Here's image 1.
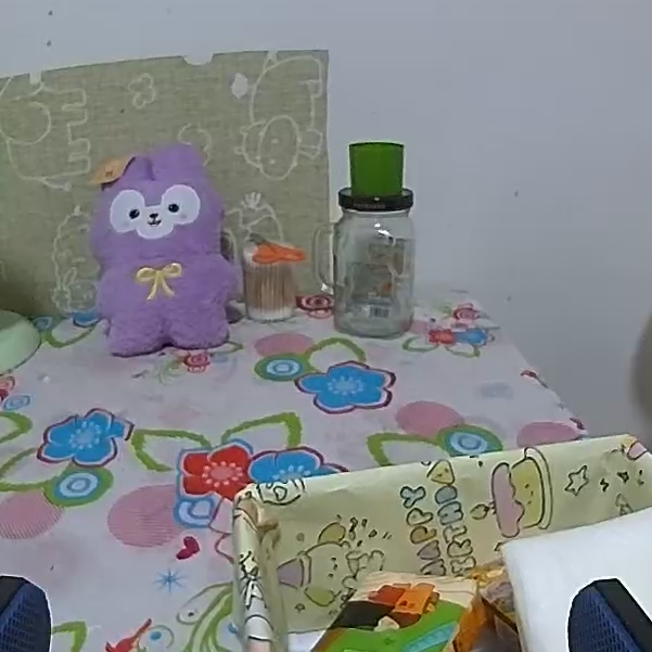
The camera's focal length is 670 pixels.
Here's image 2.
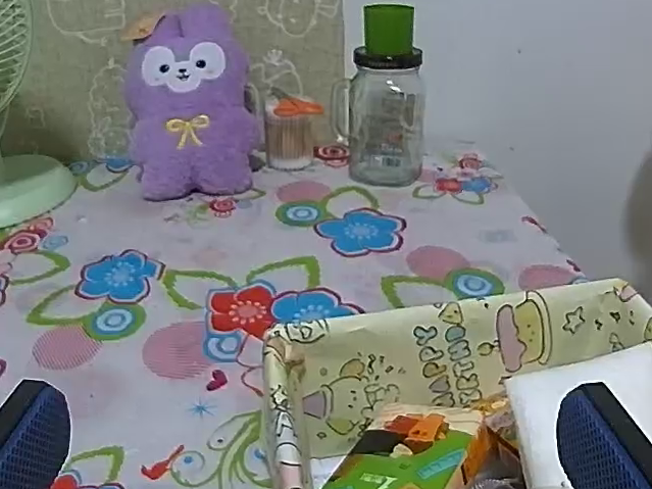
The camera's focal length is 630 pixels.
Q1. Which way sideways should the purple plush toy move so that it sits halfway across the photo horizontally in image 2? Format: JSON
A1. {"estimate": "right"}

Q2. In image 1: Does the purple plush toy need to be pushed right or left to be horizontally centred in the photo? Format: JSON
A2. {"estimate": "right"}

